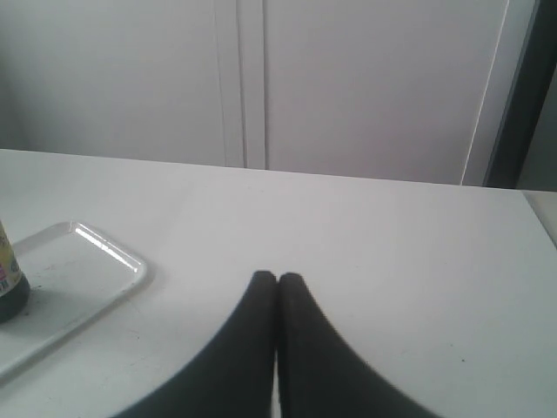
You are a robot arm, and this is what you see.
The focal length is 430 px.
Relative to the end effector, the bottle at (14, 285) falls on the left.
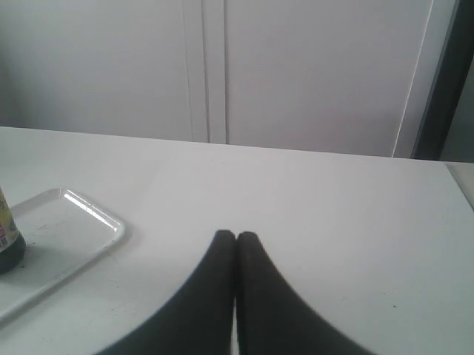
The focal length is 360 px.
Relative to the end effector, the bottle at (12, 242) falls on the left.
